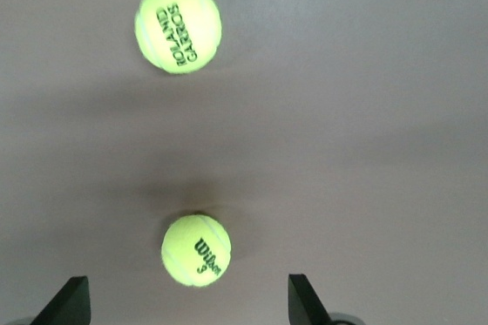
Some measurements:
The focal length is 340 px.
In the gripper's forward direction, the gap from the tips to the Wilson ball at pixel (196, 250) measures 0.133 m.
